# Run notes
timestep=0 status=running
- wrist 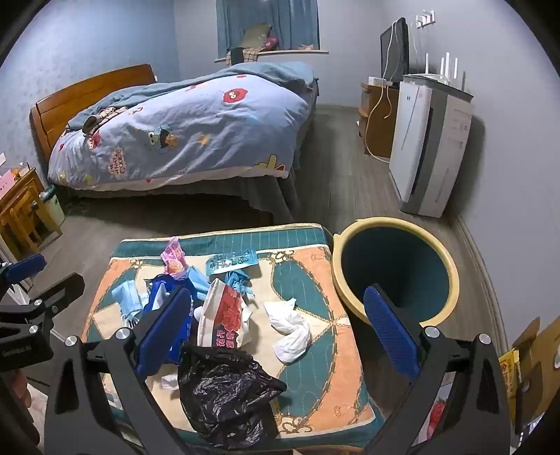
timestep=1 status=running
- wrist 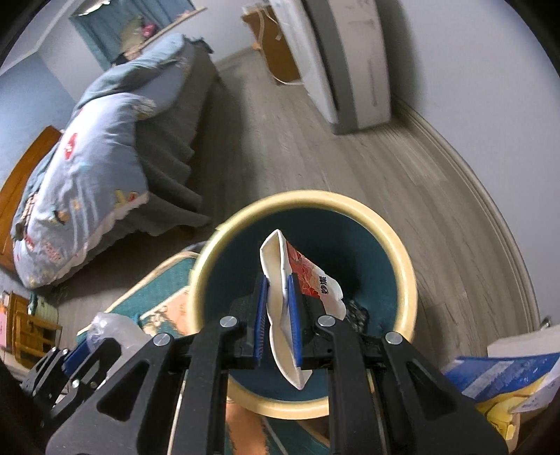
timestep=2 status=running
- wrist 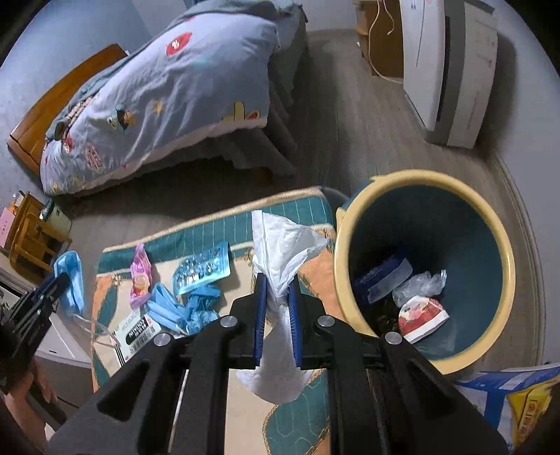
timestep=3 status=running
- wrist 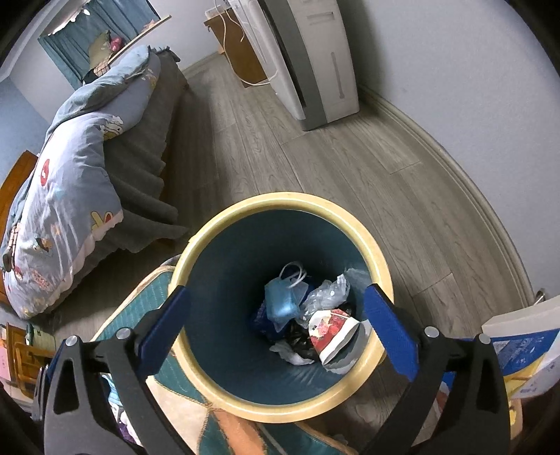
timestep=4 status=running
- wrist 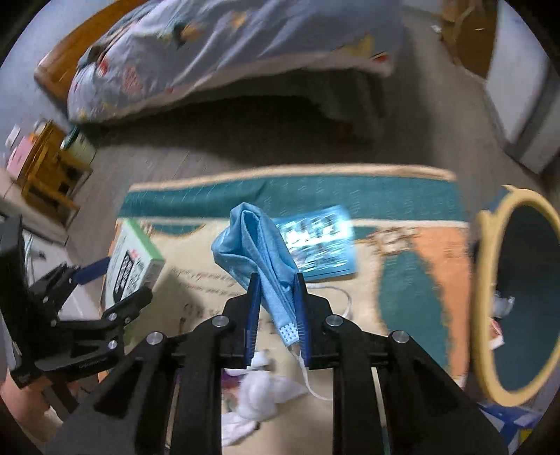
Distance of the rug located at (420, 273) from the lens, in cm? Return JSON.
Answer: {"value_cm": 16.7}
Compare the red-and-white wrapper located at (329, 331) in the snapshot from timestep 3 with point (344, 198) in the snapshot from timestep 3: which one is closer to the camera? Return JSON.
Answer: {"value": "red-and-white wrapper located at (329, 331) in the snapshot from timestep 3"}
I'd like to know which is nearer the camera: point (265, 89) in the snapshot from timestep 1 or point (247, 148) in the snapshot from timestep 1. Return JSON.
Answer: {"value": "point (247, 148) in the snapshot from timestep 1"}
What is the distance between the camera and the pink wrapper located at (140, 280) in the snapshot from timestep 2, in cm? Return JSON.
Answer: {"value_cm": 28.9}
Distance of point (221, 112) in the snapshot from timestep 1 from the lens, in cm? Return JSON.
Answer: {"value_cm": 112.1}
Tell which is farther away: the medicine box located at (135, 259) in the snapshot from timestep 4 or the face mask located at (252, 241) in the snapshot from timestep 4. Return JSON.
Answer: {"value": "medicine box"}
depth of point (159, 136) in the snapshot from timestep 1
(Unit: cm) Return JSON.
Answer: {"value_cm": 55.2}
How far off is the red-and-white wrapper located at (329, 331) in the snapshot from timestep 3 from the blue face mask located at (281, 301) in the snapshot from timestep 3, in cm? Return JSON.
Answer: {"value_cm": 9.7}
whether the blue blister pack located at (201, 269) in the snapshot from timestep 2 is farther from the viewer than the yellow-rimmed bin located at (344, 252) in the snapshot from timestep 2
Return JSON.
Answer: {"value": true}
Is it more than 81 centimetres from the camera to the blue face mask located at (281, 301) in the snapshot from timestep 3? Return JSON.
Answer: {"value": false}
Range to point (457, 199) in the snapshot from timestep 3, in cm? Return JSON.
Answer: {"value_cm": 40.7}
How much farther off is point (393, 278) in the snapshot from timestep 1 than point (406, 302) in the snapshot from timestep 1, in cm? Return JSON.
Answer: {"value_cm": 3.0}
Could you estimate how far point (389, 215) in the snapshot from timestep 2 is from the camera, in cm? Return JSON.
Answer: {"value_cm": 29.2}
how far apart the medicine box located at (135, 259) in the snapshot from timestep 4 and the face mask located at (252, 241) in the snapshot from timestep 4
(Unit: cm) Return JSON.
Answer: {"value_cm": 12.7}
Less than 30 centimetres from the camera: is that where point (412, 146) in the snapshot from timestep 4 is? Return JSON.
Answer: {"value": false}
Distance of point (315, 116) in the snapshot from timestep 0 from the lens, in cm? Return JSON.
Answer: {"value_cm": 224.7}
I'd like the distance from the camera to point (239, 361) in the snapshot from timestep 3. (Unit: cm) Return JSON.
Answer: {"value_cm": 27.5}
